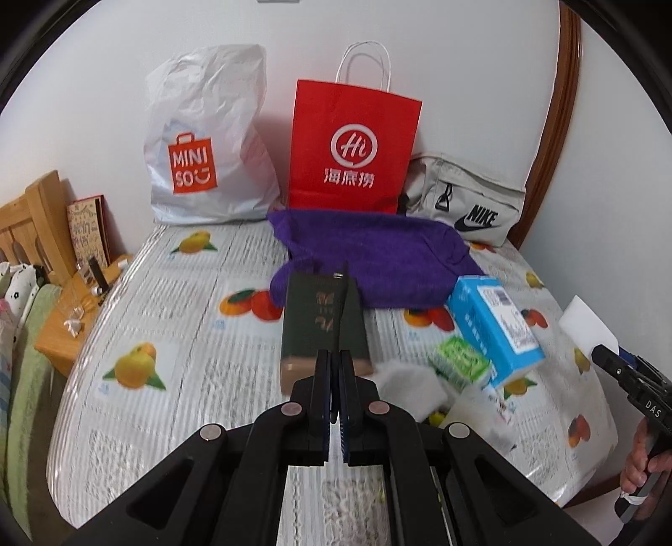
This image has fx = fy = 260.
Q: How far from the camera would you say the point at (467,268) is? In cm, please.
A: about 43.3 centimeters
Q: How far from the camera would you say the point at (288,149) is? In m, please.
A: about 0.516 meters
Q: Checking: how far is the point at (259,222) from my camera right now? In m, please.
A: about 0.465 meters
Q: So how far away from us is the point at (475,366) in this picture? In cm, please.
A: about 26.0 centimeters
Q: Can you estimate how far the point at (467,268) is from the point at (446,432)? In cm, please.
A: about 44.1 centimeters
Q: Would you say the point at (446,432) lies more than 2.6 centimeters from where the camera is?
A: yes
